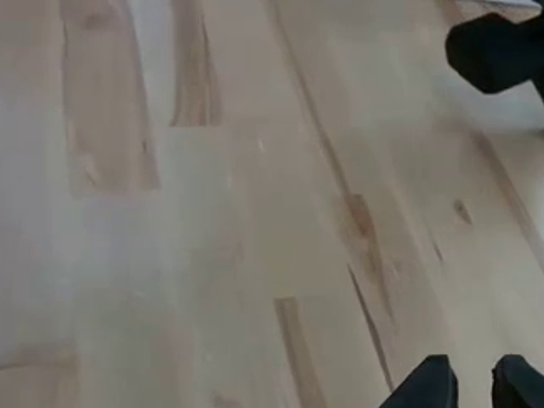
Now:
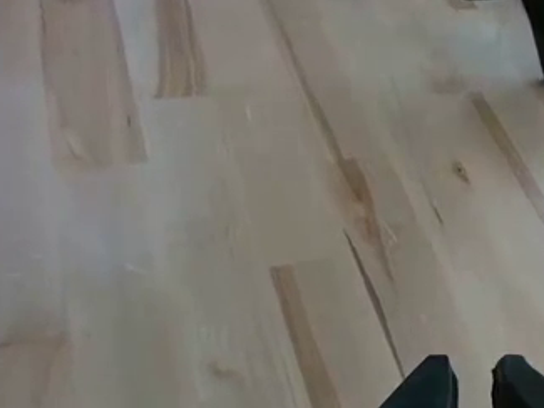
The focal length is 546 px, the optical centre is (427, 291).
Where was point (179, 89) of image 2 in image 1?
[194, 119]
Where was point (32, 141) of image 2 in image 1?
[50, 164]
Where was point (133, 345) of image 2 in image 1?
[138, 371]
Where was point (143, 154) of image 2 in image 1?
[156, 182]
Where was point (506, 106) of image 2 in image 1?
[508, 148]
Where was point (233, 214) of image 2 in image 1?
[241, 245]
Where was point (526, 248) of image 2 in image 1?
[522, 289]
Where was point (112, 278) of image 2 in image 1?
[122, 303]
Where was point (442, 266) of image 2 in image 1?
[441, 304]
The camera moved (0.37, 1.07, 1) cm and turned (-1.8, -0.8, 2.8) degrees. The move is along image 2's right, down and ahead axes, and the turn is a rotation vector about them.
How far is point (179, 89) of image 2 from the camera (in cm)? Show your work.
Same point in image 1: (194, 119)
Lens distortion: small
Corrected for the turn = (194, 119) rotated by (1.8, 0.8, -2.8) degrees = (192, 113)
Parallax in y = 113 - 89 = 24 px
Pixels from centre = 113 - 291 = -178 px
Depth = (focal length * move down - pixels from centre * move ahead) / parallax = (546 * 1.07 - (-178) * 1) / 24 = (584.22 - (-178)) / 24 = 762.22 / 24 = 31.8 cm
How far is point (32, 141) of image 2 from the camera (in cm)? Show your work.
Same point in image 1: (50, 164)
Lens distortion: too large to triangulate
Depth ≈ 27.6 cm
